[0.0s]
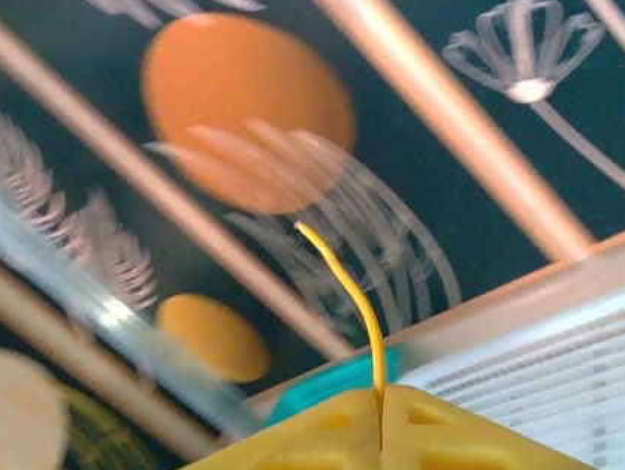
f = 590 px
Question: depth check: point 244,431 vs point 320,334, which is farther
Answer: Point 244,431.

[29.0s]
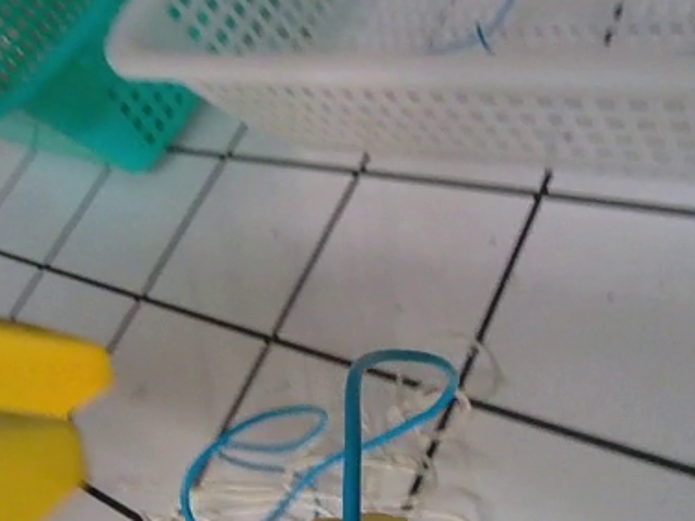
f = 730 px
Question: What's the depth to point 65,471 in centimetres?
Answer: 15 cm.

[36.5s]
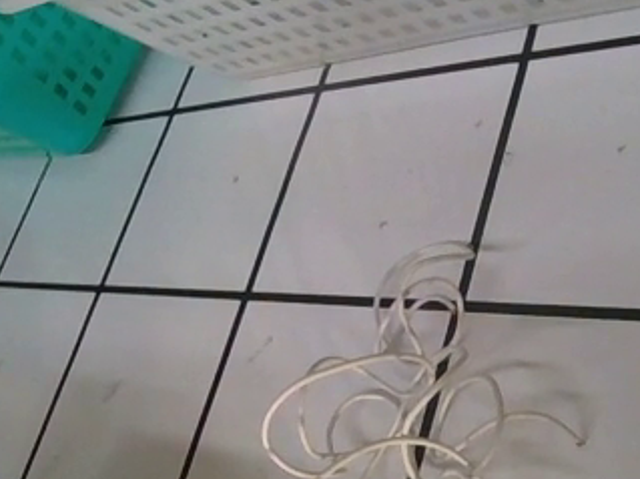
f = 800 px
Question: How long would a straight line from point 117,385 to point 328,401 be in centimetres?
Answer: 12 cm.

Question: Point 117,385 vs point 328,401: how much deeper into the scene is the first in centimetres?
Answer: 7 cm.

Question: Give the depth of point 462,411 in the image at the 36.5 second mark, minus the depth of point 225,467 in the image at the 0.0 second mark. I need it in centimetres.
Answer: 17 cm.

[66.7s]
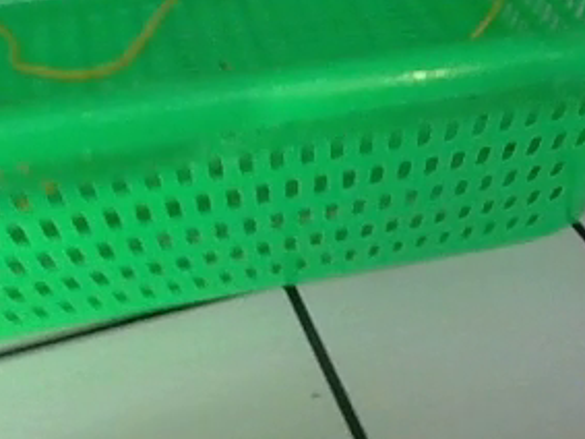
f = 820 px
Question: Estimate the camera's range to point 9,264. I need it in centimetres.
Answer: 20 cm.

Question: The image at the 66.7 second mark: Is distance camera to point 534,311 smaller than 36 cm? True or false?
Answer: True.

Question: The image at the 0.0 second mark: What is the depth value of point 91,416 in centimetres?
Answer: 85 cm.

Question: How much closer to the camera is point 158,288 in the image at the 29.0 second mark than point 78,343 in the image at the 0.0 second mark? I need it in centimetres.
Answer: 47 cm.

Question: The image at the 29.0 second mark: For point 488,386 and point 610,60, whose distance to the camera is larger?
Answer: Point 488,386.

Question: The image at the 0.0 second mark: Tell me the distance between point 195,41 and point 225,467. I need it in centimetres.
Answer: 55 cm.

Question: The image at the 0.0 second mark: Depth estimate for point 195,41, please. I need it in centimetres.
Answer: 57 cm.

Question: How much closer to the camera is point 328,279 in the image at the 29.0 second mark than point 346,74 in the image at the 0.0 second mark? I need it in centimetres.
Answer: 17 cm.

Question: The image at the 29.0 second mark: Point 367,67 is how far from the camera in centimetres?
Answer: 25 cm.

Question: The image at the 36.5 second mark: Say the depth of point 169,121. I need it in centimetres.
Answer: 42 cm.

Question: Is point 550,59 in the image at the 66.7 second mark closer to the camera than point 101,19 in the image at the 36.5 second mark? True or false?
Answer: True.

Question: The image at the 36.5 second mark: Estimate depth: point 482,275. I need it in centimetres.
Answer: 26 cm.

